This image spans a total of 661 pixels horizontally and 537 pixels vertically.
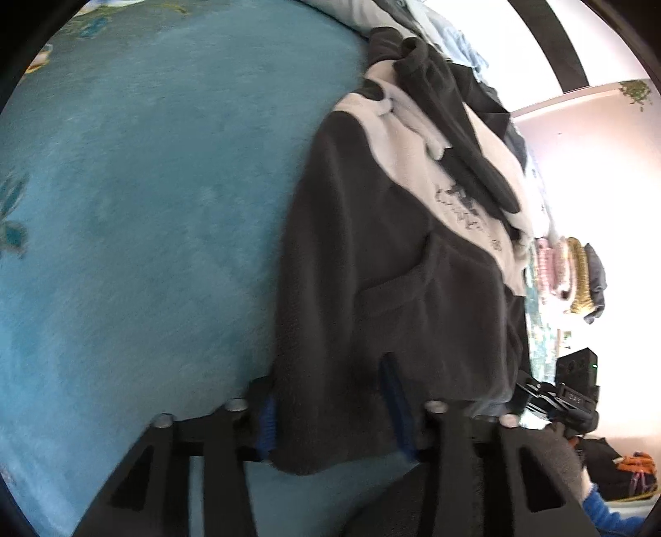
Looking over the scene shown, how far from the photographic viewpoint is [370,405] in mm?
117

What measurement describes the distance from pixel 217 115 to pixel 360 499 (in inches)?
9.63

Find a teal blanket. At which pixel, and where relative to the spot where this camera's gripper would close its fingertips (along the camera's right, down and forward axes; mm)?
(145, 226), offset (-74, -58, -50)

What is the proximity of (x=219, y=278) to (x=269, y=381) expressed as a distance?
47mm

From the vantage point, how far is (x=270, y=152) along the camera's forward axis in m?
0.117

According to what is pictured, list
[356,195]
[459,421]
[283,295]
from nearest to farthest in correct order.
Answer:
[459,421], [283,295], [356,195]

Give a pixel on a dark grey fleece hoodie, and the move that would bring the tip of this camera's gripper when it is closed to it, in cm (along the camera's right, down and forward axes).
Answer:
(372, 248), offset (2.4, -5.5, 0.9)

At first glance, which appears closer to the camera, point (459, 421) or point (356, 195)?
point (459, 421)

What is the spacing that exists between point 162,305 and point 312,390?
6.9 cm

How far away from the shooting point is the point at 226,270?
99mm

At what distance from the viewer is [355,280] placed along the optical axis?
12.8cm

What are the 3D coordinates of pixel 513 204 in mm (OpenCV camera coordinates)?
(225, -97, 238)

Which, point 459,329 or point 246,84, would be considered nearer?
point 246,84

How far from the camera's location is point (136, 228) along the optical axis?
78 millimetres

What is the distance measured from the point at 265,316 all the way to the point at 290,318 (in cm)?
1.3

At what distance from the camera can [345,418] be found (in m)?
0.111

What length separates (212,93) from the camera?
0.324 ft

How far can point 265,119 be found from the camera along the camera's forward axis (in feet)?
0.384

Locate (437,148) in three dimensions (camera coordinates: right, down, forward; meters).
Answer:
(0.096, -0.121, 0.187)
